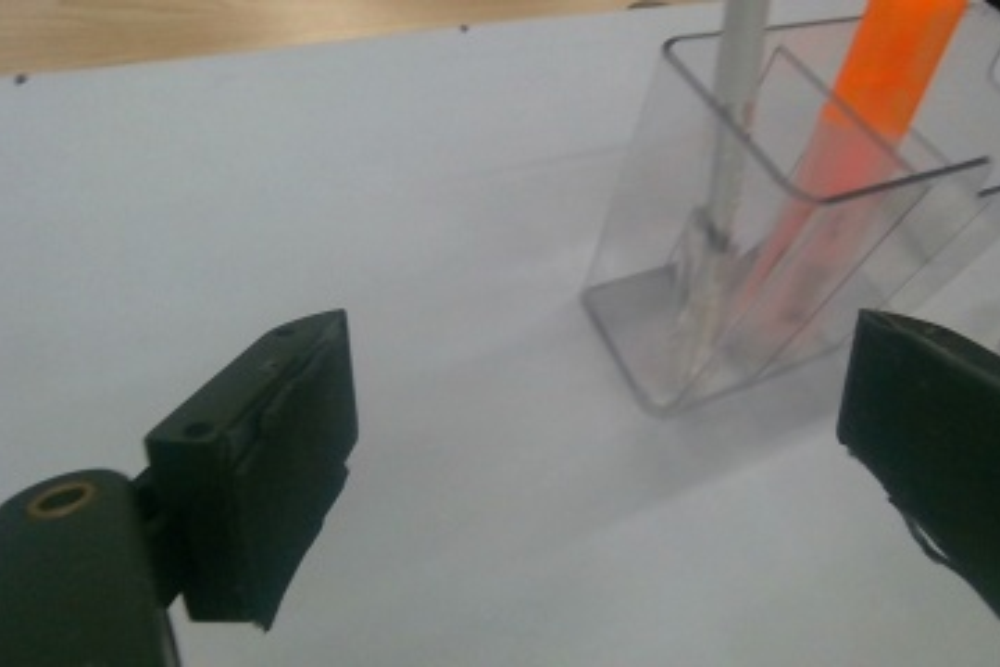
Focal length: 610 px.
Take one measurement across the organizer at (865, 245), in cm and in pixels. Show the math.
True span: about 14.8 cm
Edges: (589, 275), (994, 73)
Span in pixels = sqrt((994 - 589)^2 + (275 - 73)^2) = 453 px
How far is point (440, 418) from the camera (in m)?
0.20
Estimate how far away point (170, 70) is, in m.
0.27
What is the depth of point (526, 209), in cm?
25.4
